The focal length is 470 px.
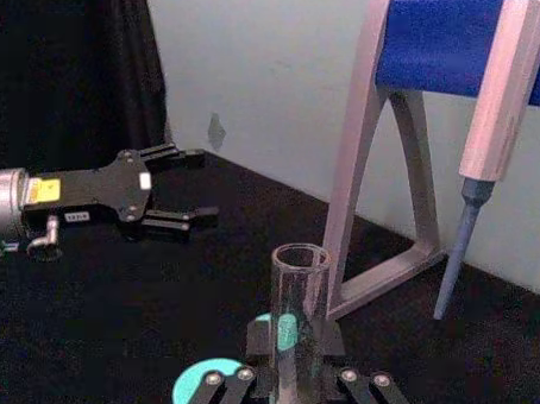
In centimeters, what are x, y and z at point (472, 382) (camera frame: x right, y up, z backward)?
(15.0, -13.3, -34.7)

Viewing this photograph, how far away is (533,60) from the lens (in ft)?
0.827

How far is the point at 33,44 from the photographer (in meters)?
0.864

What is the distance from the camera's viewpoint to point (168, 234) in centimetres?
36.9

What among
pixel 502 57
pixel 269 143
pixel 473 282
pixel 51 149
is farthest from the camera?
pixel 51 149

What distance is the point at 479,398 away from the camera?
0.332 meters

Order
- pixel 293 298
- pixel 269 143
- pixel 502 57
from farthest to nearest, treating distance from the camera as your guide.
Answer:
1. pixel 269 143
2. pixel 502 57
3. pixel 293 298

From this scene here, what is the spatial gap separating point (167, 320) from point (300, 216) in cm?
24.9

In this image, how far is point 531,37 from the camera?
246mm

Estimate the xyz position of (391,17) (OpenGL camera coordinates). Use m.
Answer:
(0.092, 0.140, -0.348)

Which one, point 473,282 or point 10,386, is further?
point 473,282

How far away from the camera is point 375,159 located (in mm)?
565

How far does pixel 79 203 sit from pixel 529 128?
1.249 ft

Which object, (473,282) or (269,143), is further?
(269,143)

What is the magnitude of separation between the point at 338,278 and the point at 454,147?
18.3 centimetres

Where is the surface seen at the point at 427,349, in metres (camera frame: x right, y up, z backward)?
(0.127, -0.119, -0.379)

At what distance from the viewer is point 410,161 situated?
0.441m

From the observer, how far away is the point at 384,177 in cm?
56.2

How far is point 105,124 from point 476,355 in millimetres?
852

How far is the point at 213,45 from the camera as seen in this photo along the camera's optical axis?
0.783 meters

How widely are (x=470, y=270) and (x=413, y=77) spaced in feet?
0.780

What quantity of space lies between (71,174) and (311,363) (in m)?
0.313
